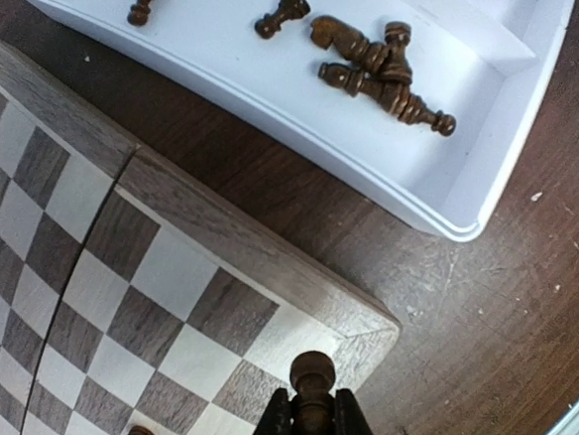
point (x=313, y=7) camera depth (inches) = 5.9
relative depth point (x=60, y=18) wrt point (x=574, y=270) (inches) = -1.3
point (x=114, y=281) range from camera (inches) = 5.3
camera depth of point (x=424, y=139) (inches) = 6.0
